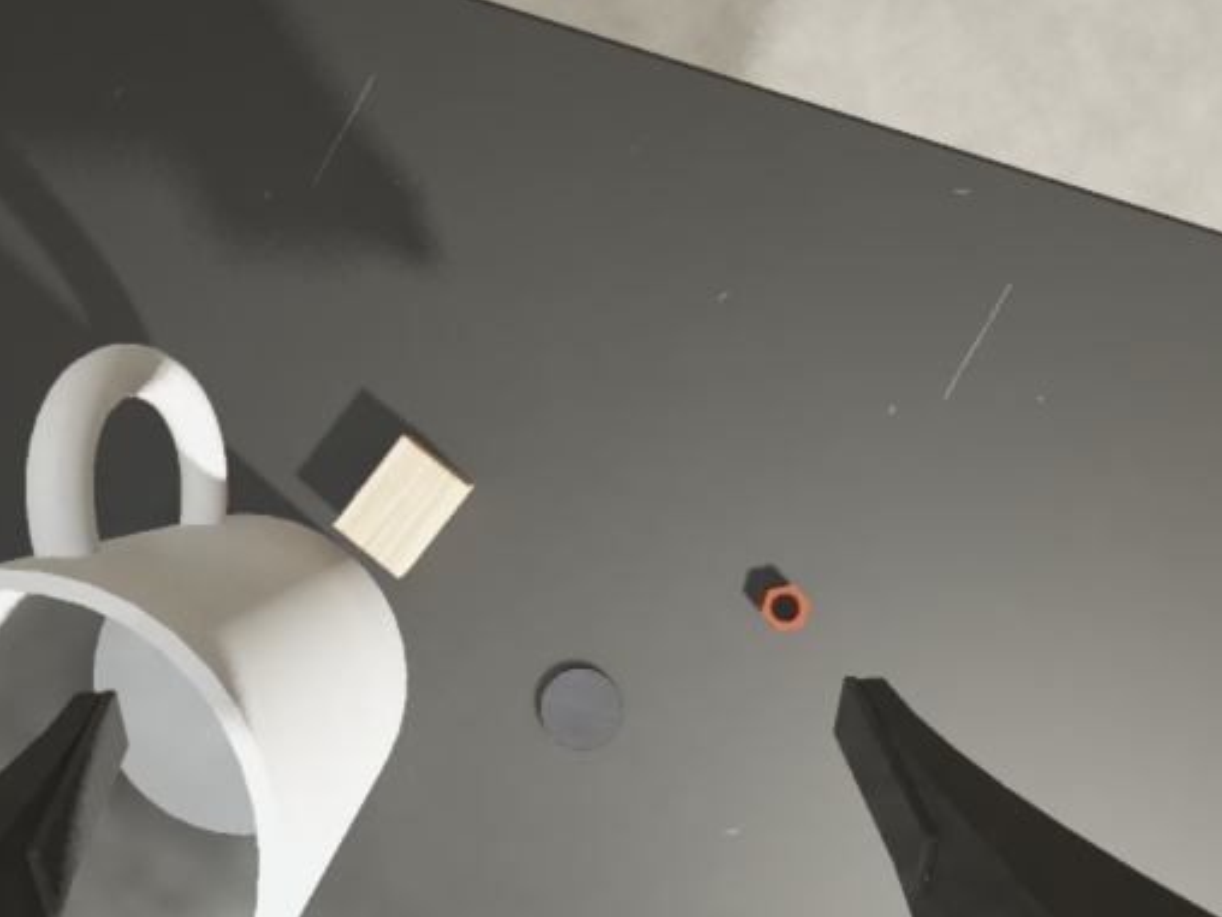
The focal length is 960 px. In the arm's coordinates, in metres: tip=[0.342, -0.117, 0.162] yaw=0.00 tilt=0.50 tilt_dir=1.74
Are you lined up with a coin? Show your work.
Coin: pixel (580, 708)
Where the gripper would land: (513, 604)
Offset right in the image ≈ 0.015 m
Offset up in the image ≈ -0.024 m
Image right, in the arm's axes = (cos(yaw), sin(yaw)) = (cos(0.00), sin(0.00)) = (1.000, 0.000)
Image up, in the arm's axes = (-sin(yaw), cos(yaw)) = (0.000, 1.000)
Move = offset right × image right + offset up × image up = 0.015 × (1.000, 0.000) + (-0.024) × (0.000, 1.000) = (0.015, -0.024) m
New position = tip + move = (0.342, -0.117) + (0.015, -0.024) = (0.357, -0.141) m
Length of the move = √(0.015² + (-0.024)²) = 0.028 m
Lined up (within 0.02 m)? 0.028 ≥ 0.02, so no
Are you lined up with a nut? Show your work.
Nut: pixel (797, 612)
Where the gripper would land: (513, 604)
Offset right in the image ≈ 0.066 m
Offset up in the image ≈ -0.001 m
Image right, in the arm's axes = (cos(yaw), sin(yaw)) = (cos(0.00), sin(0.00)) = (1.000, 0.000)
Image up, in the arm's axes = (-sin(yaw), cos(yaw)) = (0.000, 1.000)
Move = offset right × image right + offset up × image up = 0.066 × (1.000, 0.000) + (-0.001) × (0.000, 1.000) = (0.066, -0.001) m
New position = tip + move = (0.342, -0.117) + (0.066, -0.001) = (0.408, -0.118) m
Length of the move = √(0.066² + (-0.001)²) = 0.066 m
Lined up (within 0.02 m)? 0.066 ≥ 0.02, so no
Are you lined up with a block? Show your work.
Block: pixel (402, 504)
Where the gripper would land: (513, 604)
Offset right in the image ≈ -0.025 m
Offset up in the image ≈ 0.026 m
Image right, in the arm's axes = (cos(yaw), sin(yaw)) = (cos(0.00), sin(0.00)) = (1.000, 0.000)
Image up, in the arm's axes = (-sin(yaw), cos(yaw)) = (0.000, 1.000)
Move = offset right × image right + offset up × image up = -0.025 × (1.000, 0.000) + 0.026 × (0.000, 1.000) = (-0.025, 0.026) m
New position = tip + move = (0.342, -0.117) + (-0.025, 0.026) = (0.317, -0.091) m
Length of the move = √((-0.025)² + 0.026²) = 0.036 m
Lined up (within 0.02 m)? 0.036 ≥ 0.02, so no
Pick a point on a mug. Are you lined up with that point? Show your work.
Mug: pixel (20, 658)
Where the gripper would land: (513, 604)
Offset right in the image ≈ -0.102 m
Offset up in the image ≈ -0.003 m
Image right, in the arm's axes = (cos(yaw), sin(yaw)) = (cos(0.00), sin(0.00)) = (1.000, 0.000)
Image up, in the arm's axes = (-sin(yaw), cos(yaw)) = (0.000, 1.000)
Move = offset right × image right + offset up × image up = -0.102 × (1.000, 0.000) + (-0.003) × (0.000, 1.000) = (-0.102, -0.003) m
New position = tip + move = (0.342, -0.117) + (-0.102, -0.003) = (0.240, -0.120) m
Length of the move = √((-0.102)² + (-0.003)²) = 0.102 m
Lined up (within 0.02 m)? 0.102 ≥ 0.02, so no
